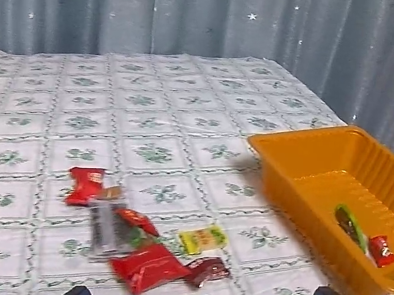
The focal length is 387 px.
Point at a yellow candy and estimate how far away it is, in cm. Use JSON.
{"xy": [204, 239], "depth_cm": 40.8}
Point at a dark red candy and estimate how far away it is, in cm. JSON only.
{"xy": [209, 270], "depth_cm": 37.1}
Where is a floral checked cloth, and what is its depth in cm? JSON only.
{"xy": [16, 160], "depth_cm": 48.5}
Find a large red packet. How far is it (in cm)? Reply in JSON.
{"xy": [151, 266], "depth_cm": 34.5}
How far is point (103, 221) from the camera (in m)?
0.391
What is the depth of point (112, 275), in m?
0.364
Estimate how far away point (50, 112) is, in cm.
59.6
